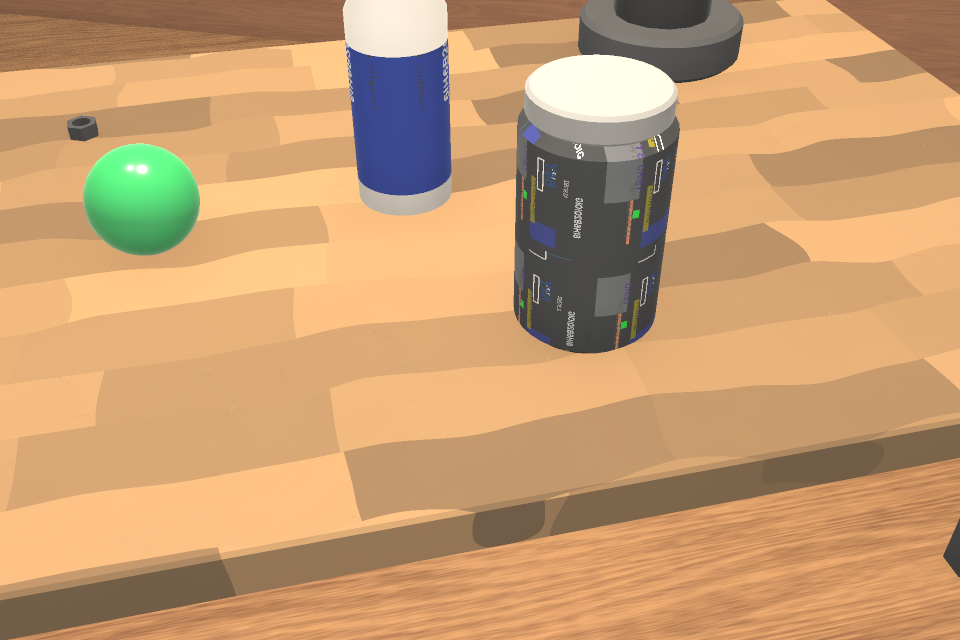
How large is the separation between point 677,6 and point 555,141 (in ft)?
1.24

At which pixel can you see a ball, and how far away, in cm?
(141, 199), 55.6 cm

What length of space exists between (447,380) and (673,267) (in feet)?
0.54

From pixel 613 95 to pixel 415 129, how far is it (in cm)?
17.5

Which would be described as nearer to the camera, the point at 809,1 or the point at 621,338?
the point at 621,338

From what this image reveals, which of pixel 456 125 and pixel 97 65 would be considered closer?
pixel 456 125

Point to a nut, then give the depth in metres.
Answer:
(82, 128), 0.709 metres

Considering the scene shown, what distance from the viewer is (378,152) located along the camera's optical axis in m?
0.61

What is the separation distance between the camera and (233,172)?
0.68m

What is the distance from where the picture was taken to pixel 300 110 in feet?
2.47

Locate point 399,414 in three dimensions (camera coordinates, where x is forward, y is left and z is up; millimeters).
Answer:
(488, 40, -47)

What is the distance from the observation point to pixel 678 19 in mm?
781

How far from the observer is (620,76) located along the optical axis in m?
0.47

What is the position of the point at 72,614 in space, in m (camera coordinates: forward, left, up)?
(0.421, 0.173, -0.125)

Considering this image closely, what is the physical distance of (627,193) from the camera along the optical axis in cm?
45.9

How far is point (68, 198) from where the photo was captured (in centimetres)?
65.2

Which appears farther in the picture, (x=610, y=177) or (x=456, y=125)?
(x=456, y=125)

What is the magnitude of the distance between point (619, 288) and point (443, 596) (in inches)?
43.40

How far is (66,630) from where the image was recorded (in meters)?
1.45
